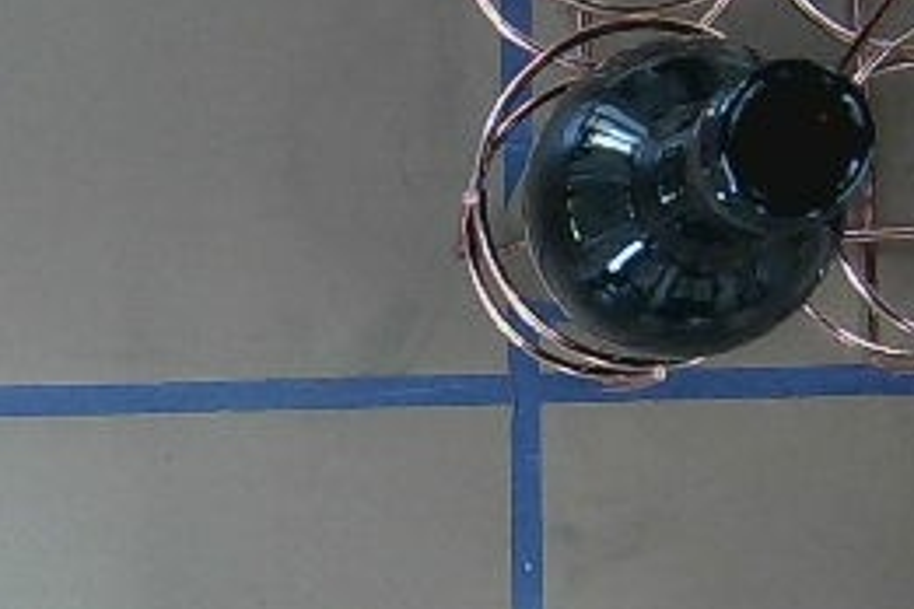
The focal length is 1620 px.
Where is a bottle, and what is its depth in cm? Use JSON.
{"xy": [695, 173], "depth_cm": 28.0}
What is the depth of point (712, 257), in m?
0.336
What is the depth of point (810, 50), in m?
0.513
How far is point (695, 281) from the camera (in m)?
0.343
